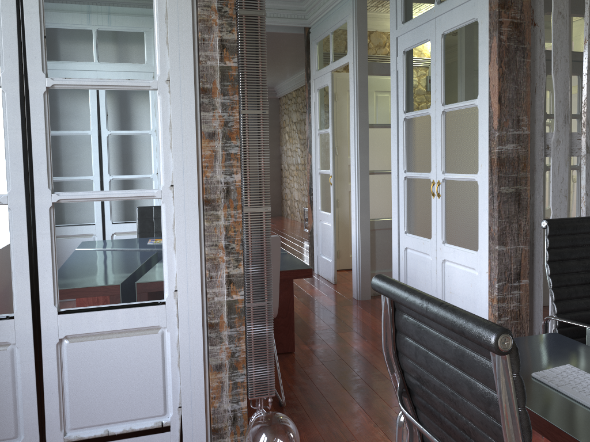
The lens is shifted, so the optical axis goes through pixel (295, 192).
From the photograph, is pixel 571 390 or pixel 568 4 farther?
pixel 568 4

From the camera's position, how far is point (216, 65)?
2043mm

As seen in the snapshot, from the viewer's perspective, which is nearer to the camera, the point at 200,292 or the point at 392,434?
the point at 200,292

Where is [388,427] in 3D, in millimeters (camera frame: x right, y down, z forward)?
(449, 1127, 2445)

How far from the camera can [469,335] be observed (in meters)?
0.81

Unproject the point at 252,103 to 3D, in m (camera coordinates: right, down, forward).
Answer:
(-0.18, -0.36, 2.08)

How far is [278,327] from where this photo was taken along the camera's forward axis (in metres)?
3.40

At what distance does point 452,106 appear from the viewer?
10.3ft

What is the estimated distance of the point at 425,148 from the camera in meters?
3.48

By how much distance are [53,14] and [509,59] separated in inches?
75.6

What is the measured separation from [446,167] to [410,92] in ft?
2.29

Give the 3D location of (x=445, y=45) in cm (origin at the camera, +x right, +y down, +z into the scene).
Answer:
(94, -92, 321)

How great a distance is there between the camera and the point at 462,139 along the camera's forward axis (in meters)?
3.06

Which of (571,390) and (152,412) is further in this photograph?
(152,412)

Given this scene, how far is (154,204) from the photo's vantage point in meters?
2.04

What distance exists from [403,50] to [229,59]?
6.56 feet

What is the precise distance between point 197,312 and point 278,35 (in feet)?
18.1

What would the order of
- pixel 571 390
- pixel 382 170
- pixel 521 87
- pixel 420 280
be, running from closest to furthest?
pixel 571 390 < pixel 521 87 < pixel 420 280 < pixel 382 170

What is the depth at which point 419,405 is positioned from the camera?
1.15m

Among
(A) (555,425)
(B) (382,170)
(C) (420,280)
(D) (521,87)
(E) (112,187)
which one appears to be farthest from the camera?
(B) (382,170)

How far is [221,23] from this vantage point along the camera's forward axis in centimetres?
204

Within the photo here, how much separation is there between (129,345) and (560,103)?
7.36 ft

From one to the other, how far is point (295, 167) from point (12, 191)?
29.9 feet
